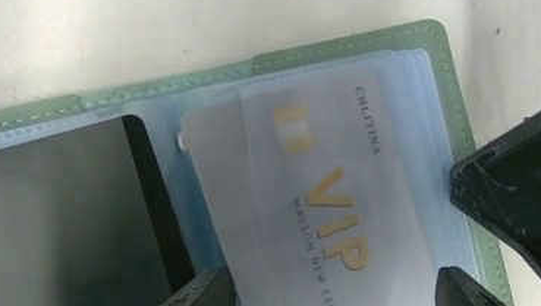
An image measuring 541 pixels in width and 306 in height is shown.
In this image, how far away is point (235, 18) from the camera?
0.168 meters

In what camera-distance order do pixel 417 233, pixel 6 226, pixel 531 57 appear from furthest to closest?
pixel 531 57
pixel 417 233
pixel 6 226

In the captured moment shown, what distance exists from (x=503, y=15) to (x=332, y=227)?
88 mm

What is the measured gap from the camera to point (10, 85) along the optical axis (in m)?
0.153

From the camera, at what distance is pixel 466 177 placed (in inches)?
6.17

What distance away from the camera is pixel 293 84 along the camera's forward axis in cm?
16.0

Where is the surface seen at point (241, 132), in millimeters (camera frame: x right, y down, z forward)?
(-7, -5, 155)

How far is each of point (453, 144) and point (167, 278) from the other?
0.085 meters

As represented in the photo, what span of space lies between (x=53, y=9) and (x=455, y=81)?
0.105 metres

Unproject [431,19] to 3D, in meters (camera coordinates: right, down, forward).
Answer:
(0.047, -0.038, 0.182)

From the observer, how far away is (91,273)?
14.7 cm

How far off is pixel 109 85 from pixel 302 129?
0.047m

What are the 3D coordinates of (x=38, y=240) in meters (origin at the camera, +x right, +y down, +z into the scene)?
(-0.051, 0.020, 0.145)

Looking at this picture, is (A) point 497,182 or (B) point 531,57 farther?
(B) point 531,57

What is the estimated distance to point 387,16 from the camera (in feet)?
0.588

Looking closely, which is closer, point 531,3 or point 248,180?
point 248,180

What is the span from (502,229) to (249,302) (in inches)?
2.54

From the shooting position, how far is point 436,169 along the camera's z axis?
169 mm

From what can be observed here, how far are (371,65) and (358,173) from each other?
29 millimetres

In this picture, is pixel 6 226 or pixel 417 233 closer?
pixel 6 226

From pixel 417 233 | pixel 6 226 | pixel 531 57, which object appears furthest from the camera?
pixel 531 57

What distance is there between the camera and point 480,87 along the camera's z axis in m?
0.184

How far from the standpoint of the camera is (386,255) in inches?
6.36
